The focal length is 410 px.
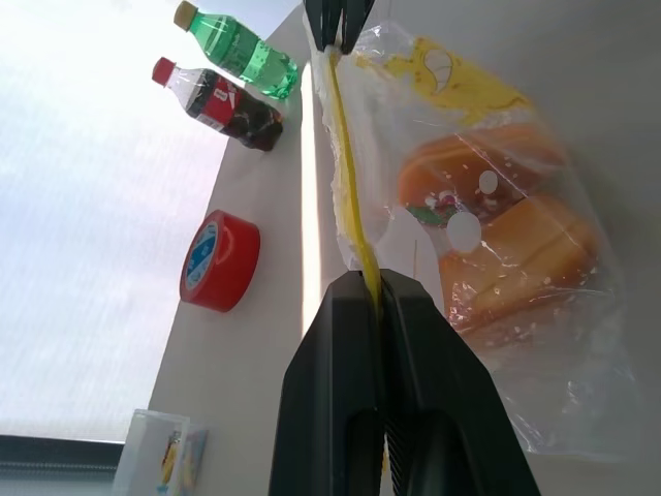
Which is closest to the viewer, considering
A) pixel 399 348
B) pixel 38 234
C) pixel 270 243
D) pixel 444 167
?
pixel 399 348

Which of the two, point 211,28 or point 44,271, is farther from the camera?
point 44,271

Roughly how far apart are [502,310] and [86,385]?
82.4 centimetres

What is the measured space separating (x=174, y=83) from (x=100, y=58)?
0.417m

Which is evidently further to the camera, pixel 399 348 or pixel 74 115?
pixel 74 115

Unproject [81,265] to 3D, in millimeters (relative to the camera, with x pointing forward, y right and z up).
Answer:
(763, -469, -28)

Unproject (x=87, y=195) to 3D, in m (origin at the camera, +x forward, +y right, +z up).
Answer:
(0.770, -0.462, 0.103)

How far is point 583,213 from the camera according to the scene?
0.182 meters

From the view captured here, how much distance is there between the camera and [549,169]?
0.193m

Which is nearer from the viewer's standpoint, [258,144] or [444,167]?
[444,167]

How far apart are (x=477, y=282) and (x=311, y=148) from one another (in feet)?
1.071

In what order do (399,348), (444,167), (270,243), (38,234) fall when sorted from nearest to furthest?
(399,348)
(444,167)
(270,243)
(38,234)

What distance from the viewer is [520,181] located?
0.185m

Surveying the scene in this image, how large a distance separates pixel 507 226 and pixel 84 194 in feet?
2.641

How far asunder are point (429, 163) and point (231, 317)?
356mm

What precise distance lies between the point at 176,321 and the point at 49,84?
504 millimetres

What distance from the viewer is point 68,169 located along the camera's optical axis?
0.752 m

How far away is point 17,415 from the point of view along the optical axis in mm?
705

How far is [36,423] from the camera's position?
0.719 metres

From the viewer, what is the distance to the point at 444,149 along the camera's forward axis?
19.0 centimetres

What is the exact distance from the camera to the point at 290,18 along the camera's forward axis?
0.731 meters

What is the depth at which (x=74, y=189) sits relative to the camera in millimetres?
758

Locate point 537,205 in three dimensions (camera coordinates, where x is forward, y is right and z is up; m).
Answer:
(0.178, 0.090, 0.020)
